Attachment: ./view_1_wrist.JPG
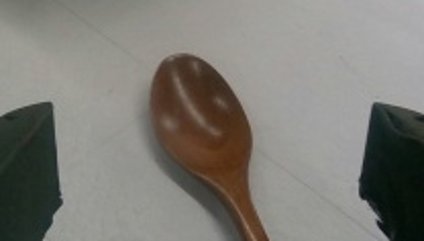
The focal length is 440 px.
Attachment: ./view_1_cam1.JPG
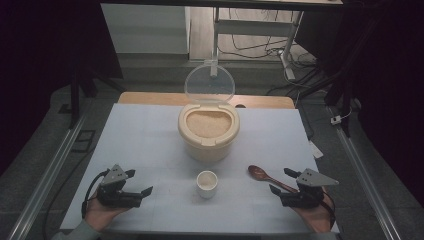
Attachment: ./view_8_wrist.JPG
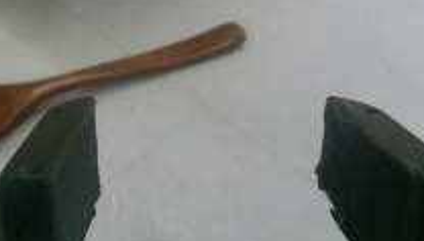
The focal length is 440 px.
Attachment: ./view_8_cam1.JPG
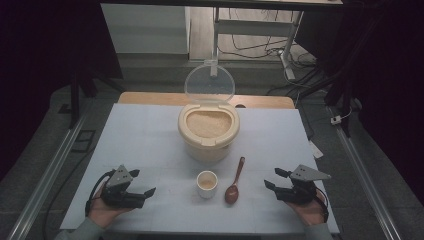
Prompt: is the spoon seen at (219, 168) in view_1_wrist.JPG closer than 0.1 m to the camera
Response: No.

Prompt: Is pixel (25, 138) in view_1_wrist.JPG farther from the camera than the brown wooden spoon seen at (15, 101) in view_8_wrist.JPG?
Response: No.

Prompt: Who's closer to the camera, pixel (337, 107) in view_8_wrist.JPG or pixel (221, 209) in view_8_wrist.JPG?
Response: pixel (337, 107) in view_8_wrist.JPG

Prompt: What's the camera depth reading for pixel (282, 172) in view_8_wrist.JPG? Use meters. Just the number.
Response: 0.185

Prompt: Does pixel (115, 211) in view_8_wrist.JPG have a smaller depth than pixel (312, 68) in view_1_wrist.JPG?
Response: Yes.

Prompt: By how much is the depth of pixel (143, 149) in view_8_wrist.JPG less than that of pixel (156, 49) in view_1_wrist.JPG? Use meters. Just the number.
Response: 0.051

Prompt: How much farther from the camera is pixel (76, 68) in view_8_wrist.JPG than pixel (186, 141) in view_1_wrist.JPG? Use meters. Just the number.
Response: 0.031

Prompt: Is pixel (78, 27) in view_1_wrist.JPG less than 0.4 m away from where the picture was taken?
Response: Yes.

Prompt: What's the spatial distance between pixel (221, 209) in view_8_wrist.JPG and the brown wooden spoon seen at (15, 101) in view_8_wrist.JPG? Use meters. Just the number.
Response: 0.104

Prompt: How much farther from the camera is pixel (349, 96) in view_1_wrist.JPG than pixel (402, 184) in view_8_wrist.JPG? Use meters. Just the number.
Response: 0.160

